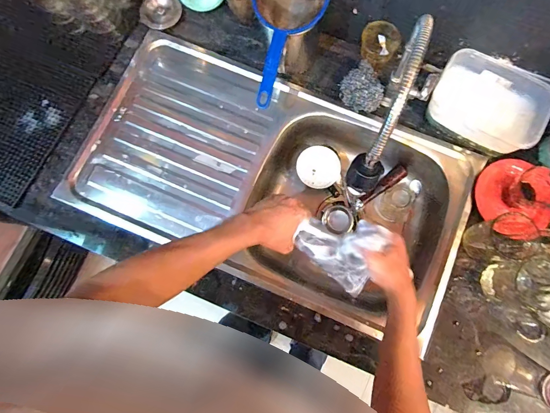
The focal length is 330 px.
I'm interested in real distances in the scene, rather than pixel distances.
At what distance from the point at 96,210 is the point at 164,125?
0.684 feet

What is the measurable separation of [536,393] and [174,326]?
65.4cm

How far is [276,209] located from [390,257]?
0.631ft

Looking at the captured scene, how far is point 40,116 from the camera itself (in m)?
0.725

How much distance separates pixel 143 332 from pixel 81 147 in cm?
38.4

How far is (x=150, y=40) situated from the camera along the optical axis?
28.90 inches

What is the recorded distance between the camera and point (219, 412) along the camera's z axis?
0.631 m

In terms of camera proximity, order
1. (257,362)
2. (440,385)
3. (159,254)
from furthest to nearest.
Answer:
(257,362)
(440,385)
(159,254)

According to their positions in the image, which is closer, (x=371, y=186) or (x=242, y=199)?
(x=371, y=186)

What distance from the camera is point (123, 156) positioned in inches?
26.96

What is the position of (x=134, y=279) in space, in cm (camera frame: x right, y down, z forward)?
(-16.7, 8.8, 41.6)

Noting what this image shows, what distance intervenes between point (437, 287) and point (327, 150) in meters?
0.363

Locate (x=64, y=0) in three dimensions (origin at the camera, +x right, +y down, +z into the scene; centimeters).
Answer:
(-40.6, -40.1, 68.1)

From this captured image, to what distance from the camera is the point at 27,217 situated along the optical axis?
2.247ft

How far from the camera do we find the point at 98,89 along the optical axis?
723 millimetres

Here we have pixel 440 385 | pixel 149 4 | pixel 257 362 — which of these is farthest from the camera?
pixel 149 4

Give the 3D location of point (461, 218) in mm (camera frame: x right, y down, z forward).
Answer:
(358, 23, 594)

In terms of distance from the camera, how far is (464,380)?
547mm

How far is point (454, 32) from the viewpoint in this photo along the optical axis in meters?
0.554

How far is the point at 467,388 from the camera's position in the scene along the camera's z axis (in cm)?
54.5

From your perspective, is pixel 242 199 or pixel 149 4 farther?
pixel 149 4

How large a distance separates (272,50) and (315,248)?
350mm
